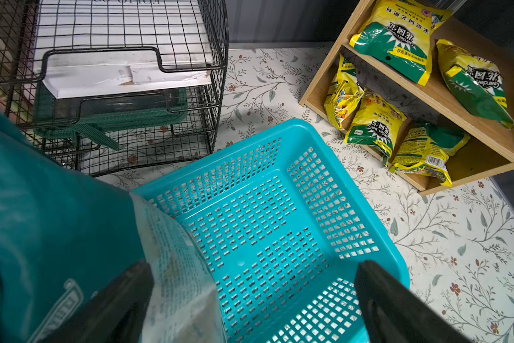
### Give the depth of the turquoise basket at x=310, y=143 relative to the camera. Answer in cm. Just the number.
34.1

### Lateral shift needed to align the end effector with the turquoise basket at x=310, y=143 in cm?
right by 9.4

